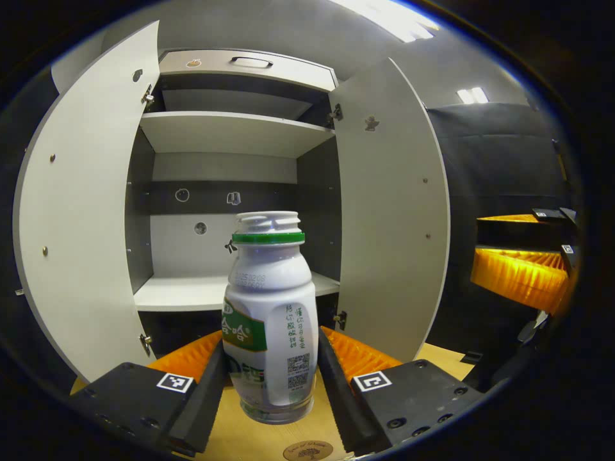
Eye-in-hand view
How much distance separates the camera from the white bottle at (271,321)? A rough figure will do. Tell me briefly.
Answer:
The white bottle at (271,321) is at a depth of 3 in.
Need depth of the surface at (278,187) from the camera. A rough figure will do. Tell me briefly.
Answer:
In camera coordinates, the surface at (278,187) has a depth of 26 in.
In this picture, how far from the camera is the surface at (410,243)? A rough figure will do. Tell me briefly.
Answer:
The surface at (410,243) appears at a camera distance of 12 in.
